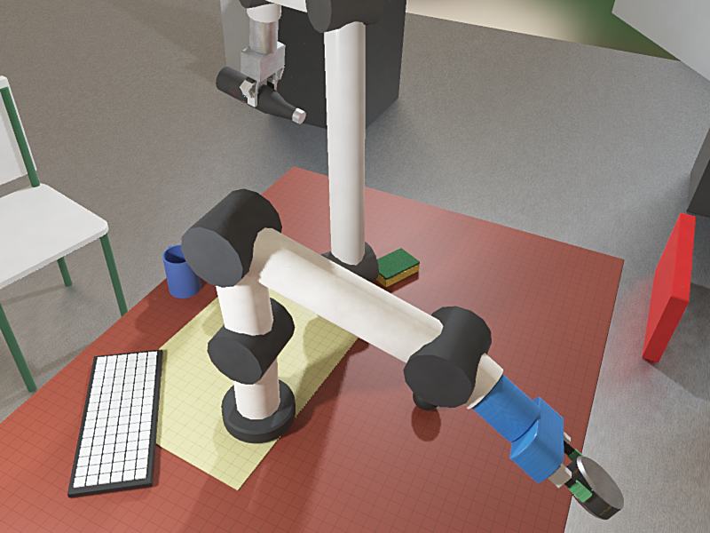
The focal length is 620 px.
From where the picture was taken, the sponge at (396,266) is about 144.8 cm away.
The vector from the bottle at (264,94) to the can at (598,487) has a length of 106.3 cm.
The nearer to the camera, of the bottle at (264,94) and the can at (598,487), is the can.
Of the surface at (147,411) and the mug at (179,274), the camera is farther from the mug at (179,274).
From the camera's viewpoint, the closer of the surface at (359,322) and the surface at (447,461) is the surface at (359,322).
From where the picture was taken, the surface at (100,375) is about 117.6 cm away.
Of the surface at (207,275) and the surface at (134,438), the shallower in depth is the surface at (207,275).
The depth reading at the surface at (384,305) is 87.2 cm.
